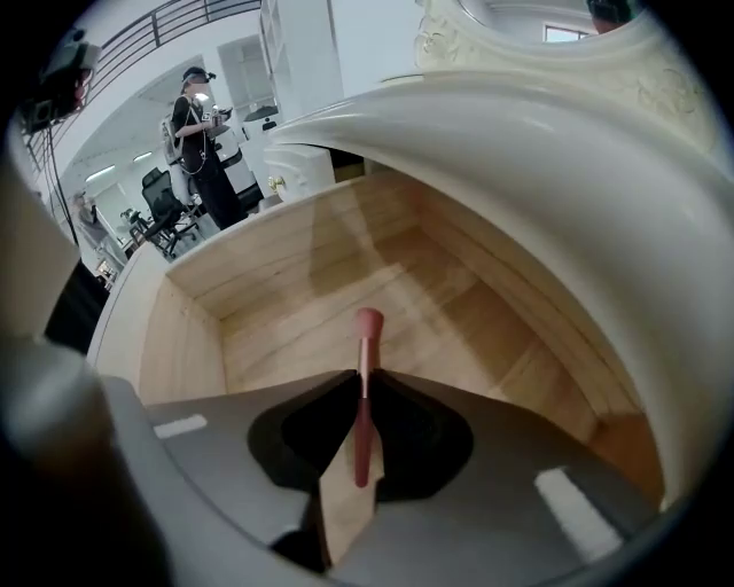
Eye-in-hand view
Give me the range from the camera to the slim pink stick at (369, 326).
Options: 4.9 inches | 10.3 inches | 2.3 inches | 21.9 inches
4.9 inches

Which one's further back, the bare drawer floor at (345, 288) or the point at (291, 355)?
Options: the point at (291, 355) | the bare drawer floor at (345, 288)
the bare drawer floor at (345, 288)

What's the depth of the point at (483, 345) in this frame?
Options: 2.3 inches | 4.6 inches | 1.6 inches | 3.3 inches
4.6 inches

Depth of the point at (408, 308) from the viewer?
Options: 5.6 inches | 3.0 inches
5.6 inches

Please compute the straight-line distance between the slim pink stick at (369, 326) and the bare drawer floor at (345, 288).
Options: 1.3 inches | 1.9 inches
1.9 inches

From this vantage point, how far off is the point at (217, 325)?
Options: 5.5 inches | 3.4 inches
5.5 inches

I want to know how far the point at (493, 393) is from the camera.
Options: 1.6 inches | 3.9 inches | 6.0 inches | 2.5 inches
3.9 inches

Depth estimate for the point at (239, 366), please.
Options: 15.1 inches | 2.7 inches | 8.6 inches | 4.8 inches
4.8 inches

